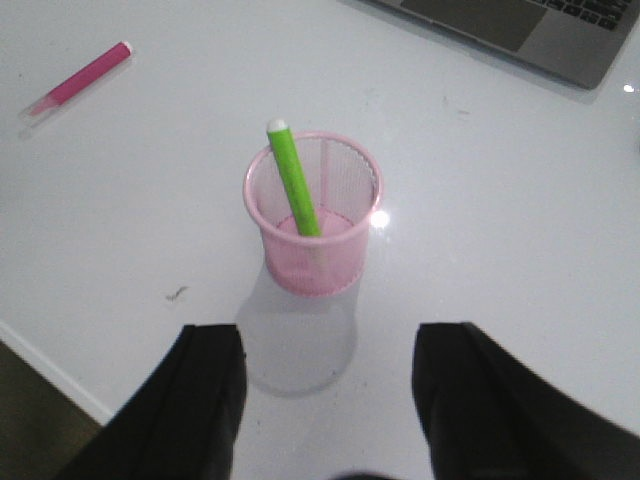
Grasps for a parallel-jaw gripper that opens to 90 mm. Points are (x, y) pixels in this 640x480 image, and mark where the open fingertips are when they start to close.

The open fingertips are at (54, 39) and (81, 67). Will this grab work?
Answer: No

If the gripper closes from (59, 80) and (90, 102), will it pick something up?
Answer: Yes

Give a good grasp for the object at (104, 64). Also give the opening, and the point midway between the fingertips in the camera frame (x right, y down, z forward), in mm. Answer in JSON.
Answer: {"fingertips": [[91, 54], [117, 87]], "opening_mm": 60, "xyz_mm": [-217, -161, 506]}

